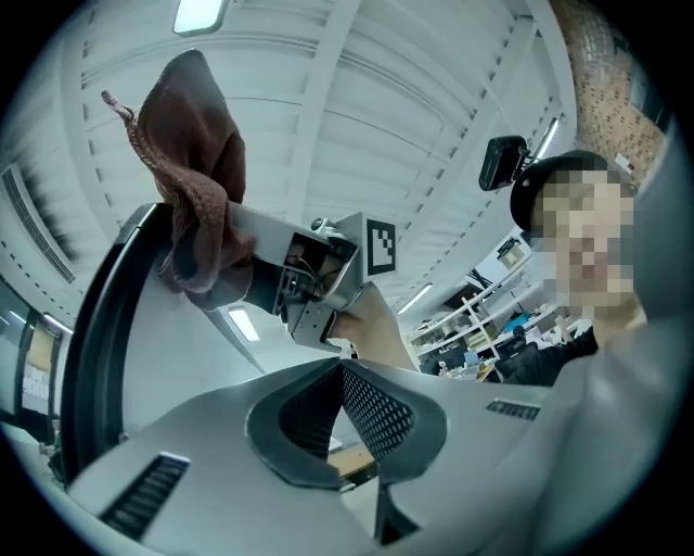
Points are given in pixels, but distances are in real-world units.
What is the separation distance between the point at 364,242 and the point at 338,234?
0.025 m

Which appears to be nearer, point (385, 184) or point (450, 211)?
point (385, 184)

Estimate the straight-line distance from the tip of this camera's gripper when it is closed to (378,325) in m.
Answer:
0.078

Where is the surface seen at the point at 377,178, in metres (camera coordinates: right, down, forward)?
(0.308, -0.866, 1.353)

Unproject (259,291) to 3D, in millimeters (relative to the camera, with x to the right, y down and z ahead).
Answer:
(-89, 19, 162)

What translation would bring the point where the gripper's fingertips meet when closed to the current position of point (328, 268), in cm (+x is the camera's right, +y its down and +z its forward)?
(-2.3, -5.8, 3.9)

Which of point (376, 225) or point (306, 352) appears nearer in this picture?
point (376, 225)

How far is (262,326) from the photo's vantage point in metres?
2.983

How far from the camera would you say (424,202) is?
1.773 m

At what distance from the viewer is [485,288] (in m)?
5.275

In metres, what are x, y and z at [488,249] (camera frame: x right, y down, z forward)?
(3.283, -0.554, 2.989)

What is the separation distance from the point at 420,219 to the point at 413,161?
82.4cm

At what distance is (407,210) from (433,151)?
2.314ft

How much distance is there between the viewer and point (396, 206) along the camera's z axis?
5.595 feet

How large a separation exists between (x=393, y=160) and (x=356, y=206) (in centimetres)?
55.2

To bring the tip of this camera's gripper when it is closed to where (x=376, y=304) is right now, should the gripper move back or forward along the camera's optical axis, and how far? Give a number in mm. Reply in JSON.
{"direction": "forward", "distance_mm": 68}

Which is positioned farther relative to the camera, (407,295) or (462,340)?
(407,295)

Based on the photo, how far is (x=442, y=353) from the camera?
107.31 inches

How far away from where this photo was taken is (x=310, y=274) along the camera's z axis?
0.144m

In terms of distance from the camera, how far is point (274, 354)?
298.7cm

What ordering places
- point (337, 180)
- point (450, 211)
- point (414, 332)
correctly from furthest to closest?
point (414, 332)
point (450, 211)
point (337, 180)

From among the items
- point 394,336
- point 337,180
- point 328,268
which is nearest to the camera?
point 328,268

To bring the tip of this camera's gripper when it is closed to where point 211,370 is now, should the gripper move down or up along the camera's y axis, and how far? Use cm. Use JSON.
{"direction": "down", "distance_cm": 179.2}

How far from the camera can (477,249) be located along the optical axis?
3.003m

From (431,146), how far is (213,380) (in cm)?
465.6

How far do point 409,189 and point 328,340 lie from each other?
183.4cm

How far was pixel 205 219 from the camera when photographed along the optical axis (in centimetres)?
7.9
